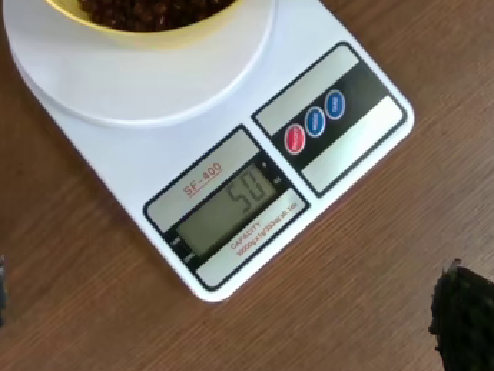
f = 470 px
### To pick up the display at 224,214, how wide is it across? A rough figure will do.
2 cm

